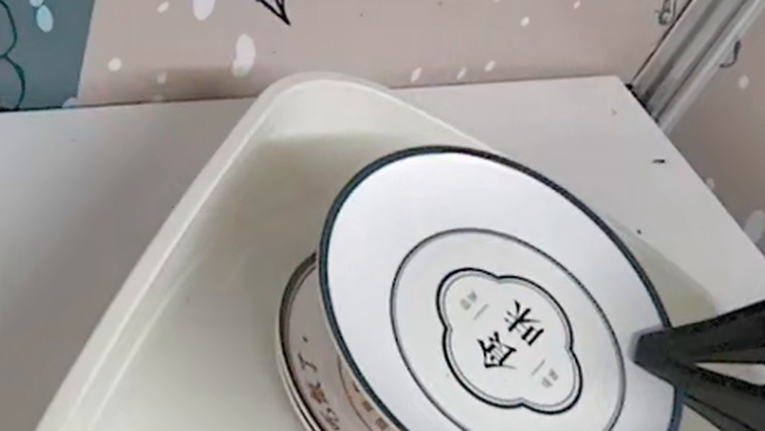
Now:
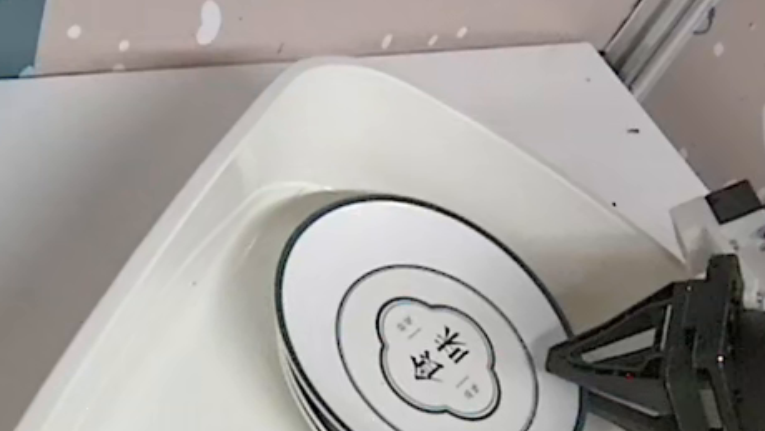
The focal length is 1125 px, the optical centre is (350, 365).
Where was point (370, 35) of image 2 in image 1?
[399, 69]
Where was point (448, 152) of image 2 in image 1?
hidden
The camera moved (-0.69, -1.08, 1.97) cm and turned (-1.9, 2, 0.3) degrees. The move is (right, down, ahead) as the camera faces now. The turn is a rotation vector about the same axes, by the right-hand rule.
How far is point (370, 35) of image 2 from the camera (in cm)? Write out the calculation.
Same point in image 1: (399, 69)
Lens distortion: small, but non-square pixels can throw off triangulation
Estimated depth: about 79.4 cm
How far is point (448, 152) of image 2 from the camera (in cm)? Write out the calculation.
Same point in image 1: hidden, so can't triangulate
Estimated depth: about 62.7 cm
